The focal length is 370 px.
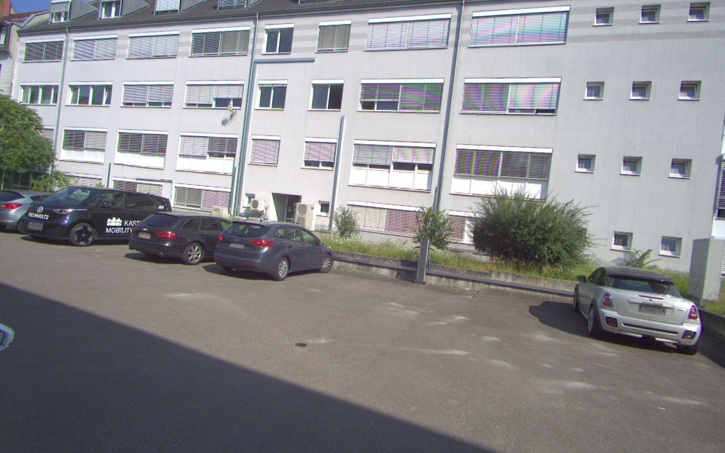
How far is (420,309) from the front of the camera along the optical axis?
8.23 m

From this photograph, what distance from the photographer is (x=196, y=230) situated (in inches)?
423

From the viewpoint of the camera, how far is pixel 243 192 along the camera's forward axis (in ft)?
70.4

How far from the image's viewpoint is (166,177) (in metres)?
23.3

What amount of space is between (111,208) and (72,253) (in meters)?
2.62

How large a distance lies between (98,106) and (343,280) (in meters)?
24.5

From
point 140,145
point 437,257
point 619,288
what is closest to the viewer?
point 619,288

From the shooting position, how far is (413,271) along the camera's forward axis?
1279 cm

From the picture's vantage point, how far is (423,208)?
16.2 meters

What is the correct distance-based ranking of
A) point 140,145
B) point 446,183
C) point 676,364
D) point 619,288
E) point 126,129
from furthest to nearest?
point 140,145, point 126,129, point 446,183, point 619,288, point 676,364

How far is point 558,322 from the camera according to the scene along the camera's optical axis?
27.7 feet

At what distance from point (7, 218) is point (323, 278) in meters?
10.7

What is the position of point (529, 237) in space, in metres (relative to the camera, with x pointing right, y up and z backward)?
(5.21, -0.02, -11.77)

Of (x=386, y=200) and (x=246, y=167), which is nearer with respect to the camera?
(x=386, y=200)

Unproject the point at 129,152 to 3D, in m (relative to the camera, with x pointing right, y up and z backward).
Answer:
(-15.42, 5.31, -24.52)

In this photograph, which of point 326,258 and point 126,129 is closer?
point 326,258

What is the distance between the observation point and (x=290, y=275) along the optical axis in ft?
35.9

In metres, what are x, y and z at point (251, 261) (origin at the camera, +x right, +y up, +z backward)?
(-2.72, -0.58, -9.00)

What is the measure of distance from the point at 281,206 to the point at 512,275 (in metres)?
14.3

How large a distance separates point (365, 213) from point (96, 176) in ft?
63.5

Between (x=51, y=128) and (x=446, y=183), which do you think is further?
(x=51, y=128)

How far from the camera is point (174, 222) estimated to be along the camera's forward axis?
10.3 meters

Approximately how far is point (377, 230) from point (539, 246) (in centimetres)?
871
